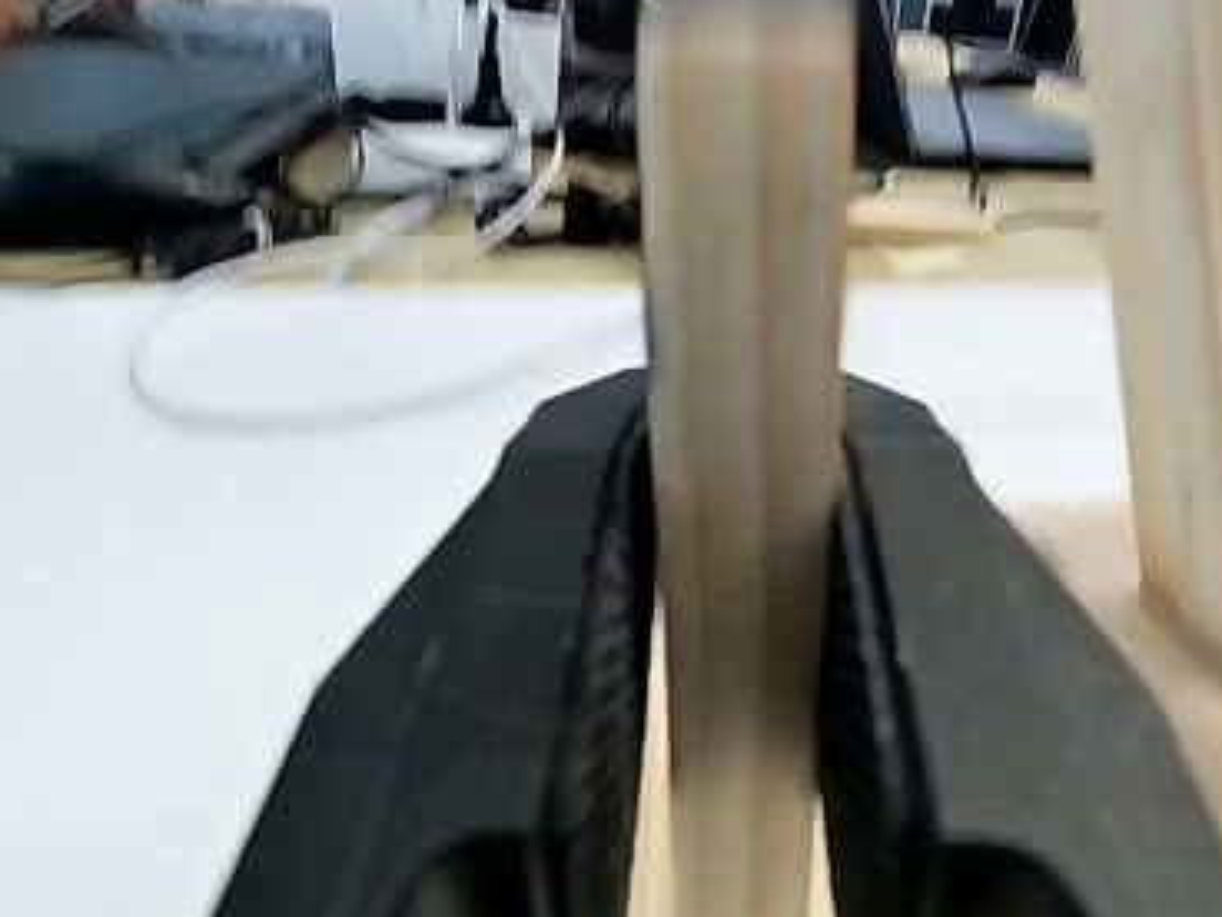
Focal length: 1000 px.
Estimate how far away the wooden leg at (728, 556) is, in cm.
7.2
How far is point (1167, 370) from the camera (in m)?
0.17
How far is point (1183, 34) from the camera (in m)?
0.14
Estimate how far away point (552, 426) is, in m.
0.08
